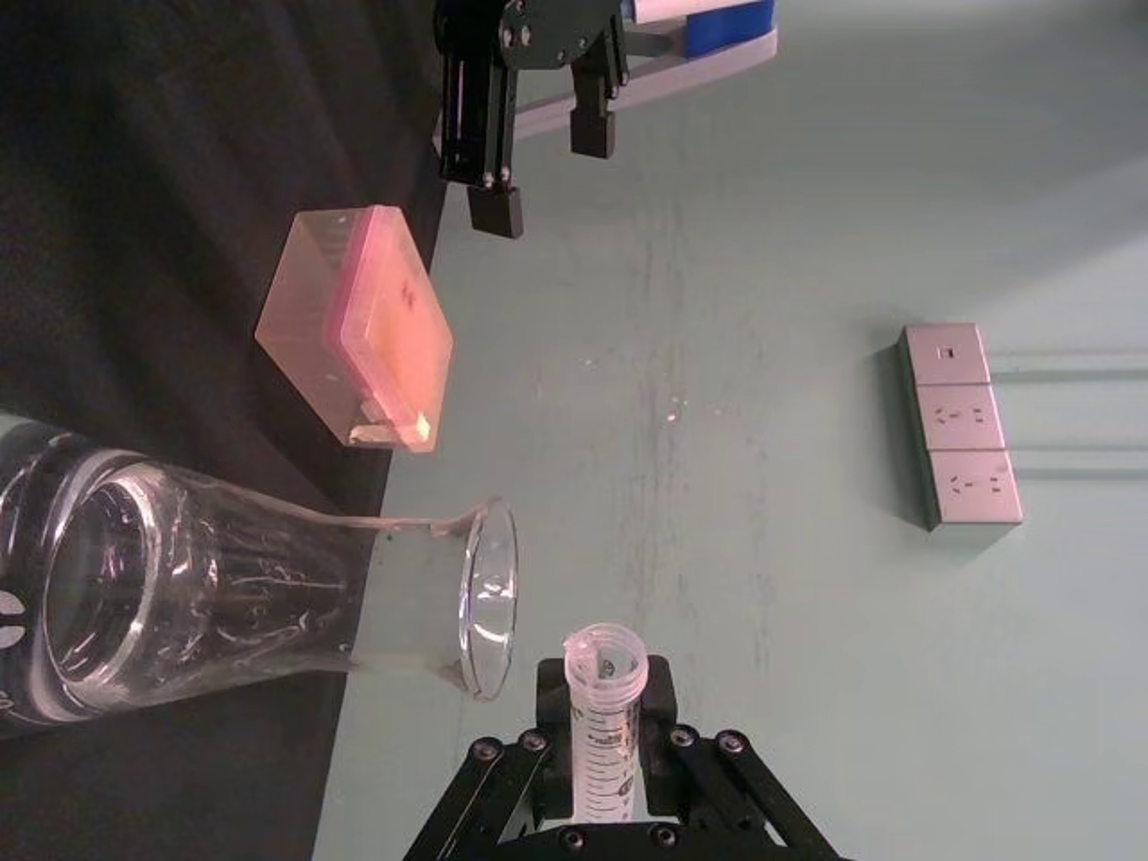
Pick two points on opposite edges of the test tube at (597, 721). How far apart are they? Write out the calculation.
True span ~ 1.4 cm
Opposite edges: (571, 721), (639, 721)
Span in the image = 639 - 571 = 68 px
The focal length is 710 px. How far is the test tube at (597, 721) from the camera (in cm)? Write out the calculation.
Depth = focal length * true span / span in the image = 710 * 1.4 / 68 = 14.6 cm
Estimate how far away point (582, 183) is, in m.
1.016
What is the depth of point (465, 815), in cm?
11.4
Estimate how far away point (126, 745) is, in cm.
25.6
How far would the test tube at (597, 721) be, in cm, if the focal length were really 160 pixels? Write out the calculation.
Depth = focal length * true span / span in the image = 160 * 1.4 / 68 = 3.3 cm
